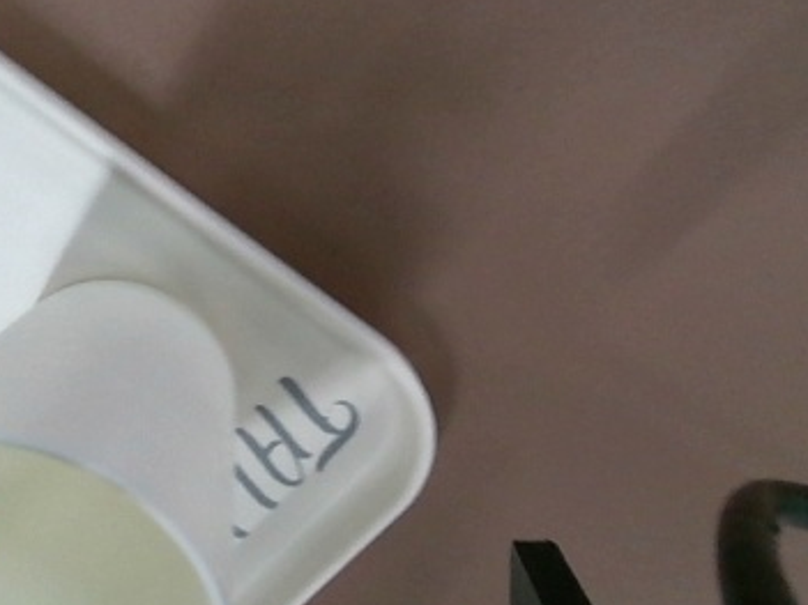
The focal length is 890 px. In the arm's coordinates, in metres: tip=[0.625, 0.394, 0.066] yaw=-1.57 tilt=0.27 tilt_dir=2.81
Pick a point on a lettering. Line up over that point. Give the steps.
Lettering: pixel (291, 449)
Spot straight below the gripper: (248, 557)
Offset right in the image ~ 0.002 m
Offset up in the image ~ -0.020 m (as if seen from straight overhead; perspective puts the point's pixel above the landing spot)
Image right, in the arm's axes = (cos(yaw), sin(yaw)) = (cos(-1.57), sin(-1.57)) = (0.001, -1.000)
Image up, in the arm's axes = (-sin(yaw), cos(yaw)) = (1.000, 0.001)
Move = offset right * image right + offset up * image up = 0.002 * (0.001, -1.000) + (-0.020) * (1.000, 0.001) = (-0.020, -0.002) m
New position = tip + move = (0.625, 0.394) + (-0.020, -0.002) = (0.605, 0.392) m
Length of the move = sqrt((-0.020)**2 + (-0.002)**2) = 0.02010 m
Lined up before moving (within 0.02 m)? 0.02010 >= 0.02, so no
